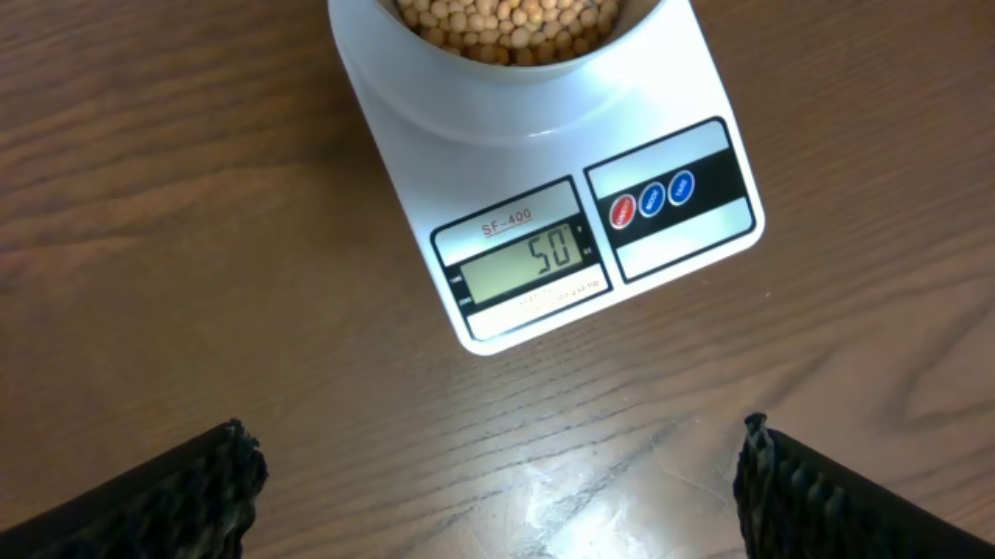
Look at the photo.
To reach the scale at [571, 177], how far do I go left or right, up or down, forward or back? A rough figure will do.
3 centimetres to the right, then 2 centimetres up, then 15 centimetres forward
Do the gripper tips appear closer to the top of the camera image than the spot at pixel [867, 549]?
yes
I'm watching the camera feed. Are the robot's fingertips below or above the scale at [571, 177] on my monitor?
below
